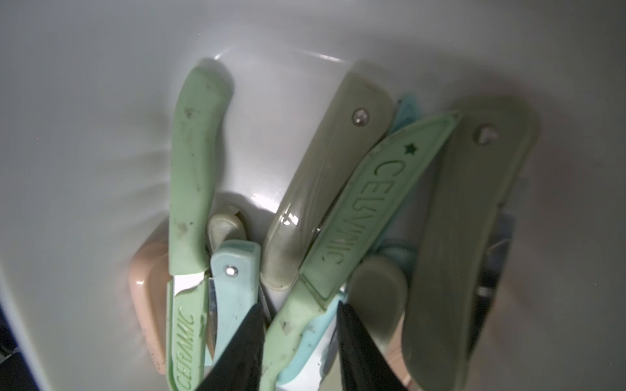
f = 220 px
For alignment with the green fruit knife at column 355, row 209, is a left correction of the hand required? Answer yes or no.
No.
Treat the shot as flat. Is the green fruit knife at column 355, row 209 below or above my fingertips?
The green fruit knife at column 355, row 209 appears above the fingertips in the shot.
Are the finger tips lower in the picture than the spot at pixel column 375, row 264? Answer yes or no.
Yes.
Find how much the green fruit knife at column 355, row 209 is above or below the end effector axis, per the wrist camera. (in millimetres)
Should be 48mm up.
